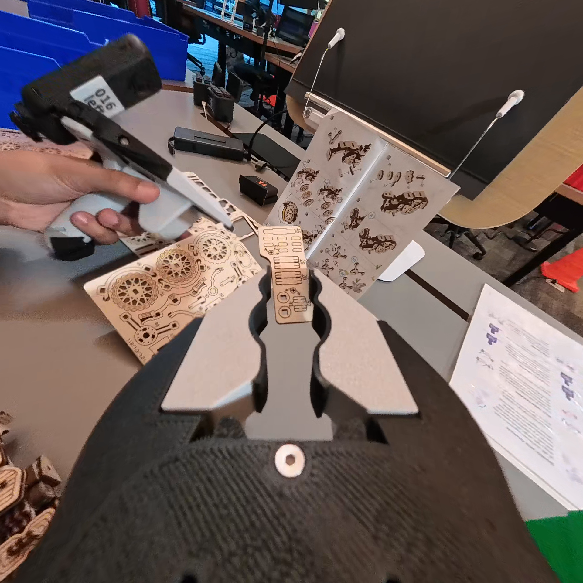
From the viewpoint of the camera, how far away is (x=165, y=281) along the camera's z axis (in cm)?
22.4

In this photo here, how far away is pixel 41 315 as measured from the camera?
204 millimetres

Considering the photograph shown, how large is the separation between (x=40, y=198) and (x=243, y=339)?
0.239 metres

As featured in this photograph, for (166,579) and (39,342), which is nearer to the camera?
(166,579)

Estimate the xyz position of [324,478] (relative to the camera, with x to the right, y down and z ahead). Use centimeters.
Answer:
(0.6, 3.6, 4.7)

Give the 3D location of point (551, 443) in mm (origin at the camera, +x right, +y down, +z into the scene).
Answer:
(264, 155, 249)

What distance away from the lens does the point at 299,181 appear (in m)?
0.316

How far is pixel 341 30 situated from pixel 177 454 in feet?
1.391

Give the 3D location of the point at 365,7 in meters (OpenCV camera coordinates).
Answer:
(0.084, -0.326, 0.281)

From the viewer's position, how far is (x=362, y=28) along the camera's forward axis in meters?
0.283

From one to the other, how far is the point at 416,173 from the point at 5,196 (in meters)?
0.359

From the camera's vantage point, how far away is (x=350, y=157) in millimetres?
274

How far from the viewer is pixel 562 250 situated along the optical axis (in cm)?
286.7

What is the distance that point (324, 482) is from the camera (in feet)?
0.154

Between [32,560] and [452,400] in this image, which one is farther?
[452,400]

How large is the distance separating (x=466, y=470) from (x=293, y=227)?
14.1 cm

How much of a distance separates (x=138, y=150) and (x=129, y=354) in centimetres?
16.5

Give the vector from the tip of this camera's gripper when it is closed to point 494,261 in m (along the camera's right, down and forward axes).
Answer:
(1.762, -0.243, 1.973)

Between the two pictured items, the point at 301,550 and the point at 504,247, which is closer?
the point at 301,550

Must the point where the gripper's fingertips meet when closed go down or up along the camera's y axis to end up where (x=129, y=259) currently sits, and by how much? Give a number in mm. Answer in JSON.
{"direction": "up", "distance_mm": 20}

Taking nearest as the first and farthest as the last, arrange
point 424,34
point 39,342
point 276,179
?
point 39,342 → point 424,34 → point 276,179

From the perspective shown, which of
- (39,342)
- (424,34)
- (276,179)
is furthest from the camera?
(276,179)

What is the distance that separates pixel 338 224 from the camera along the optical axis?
304 millimetres

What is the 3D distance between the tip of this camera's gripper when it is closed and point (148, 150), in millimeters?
159

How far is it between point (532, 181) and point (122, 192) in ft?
1.170

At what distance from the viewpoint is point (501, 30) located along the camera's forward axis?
220 mm

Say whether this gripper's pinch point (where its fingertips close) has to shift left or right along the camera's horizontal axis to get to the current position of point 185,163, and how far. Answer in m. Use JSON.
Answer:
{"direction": "left", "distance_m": 0.187}
